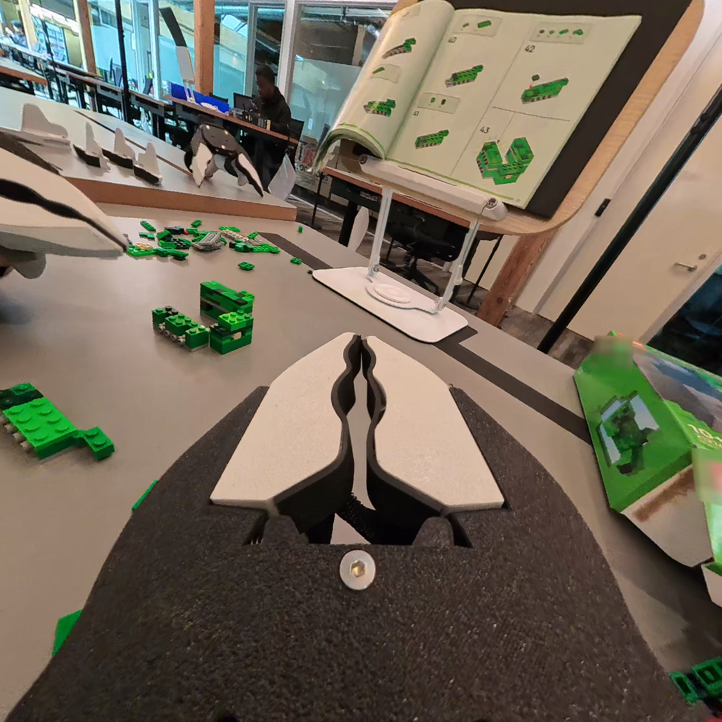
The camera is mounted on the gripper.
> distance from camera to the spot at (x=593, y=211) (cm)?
About 283.9 centimetres.
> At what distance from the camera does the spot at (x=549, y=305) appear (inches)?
About 130.6 inches.
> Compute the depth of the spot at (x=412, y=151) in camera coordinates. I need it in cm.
About 38.1 centimetres.
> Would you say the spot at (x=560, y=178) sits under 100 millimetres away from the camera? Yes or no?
No.
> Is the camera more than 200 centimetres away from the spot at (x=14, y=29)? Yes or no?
Yes.
